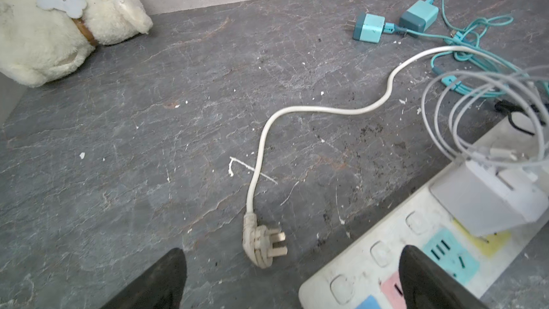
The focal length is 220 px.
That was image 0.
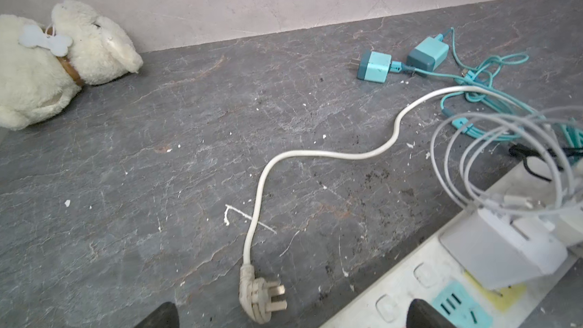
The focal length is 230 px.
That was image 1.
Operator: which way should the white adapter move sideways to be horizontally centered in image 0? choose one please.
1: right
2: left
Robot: 2
